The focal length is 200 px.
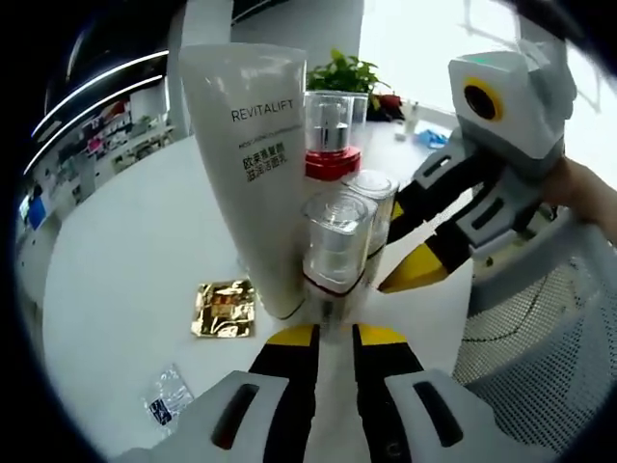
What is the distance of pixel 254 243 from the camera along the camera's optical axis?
0.277 ft

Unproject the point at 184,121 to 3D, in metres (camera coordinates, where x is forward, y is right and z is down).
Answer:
(1.642, -1.678, -1.352)

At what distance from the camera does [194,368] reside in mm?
119

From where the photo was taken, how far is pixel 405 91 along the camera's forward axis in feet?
5.244

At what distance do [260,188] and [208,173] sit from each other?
0.070 ft

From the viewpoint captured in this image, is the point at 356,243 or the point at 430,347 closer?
the point at 356,243

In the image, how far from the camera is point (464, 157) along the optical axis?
0.377 feet

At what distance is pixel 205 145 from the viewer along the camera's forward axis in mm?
52

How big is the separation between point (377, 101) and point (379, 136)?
0.936ft

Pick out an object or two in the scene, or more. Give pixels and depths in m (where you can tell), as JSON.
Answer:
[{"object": "red-collared pump bottle", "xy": [331, 130], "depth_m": 0.098}, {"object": "white desk", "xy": [116, 250]}, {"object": "tall white tube", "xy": [258, 174], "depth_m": 0.070}, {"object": "gold packet", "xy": [223, 307], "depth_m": 0.169}, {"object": "small clear wrapper", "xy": [166, 395]}, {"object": "small bottle", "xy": [371, 207], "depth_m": 0.087}]

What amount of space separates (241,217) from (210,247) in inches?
7.53

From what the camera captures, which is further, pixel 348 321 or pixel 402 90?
pixel 402 90

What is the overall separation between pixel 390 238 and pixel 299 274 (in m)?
0.077

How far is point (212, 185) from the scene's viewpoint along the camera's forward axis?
0.210 feet

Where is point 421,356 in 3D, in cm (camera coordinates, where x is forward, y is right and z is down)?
(14.2, 8.0, 10.3)

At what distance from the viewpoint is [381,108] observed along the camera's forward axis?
955mm

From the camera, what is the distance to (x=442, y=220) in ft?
0.958

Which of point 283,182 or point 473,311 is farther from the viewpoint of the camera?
point 473,311
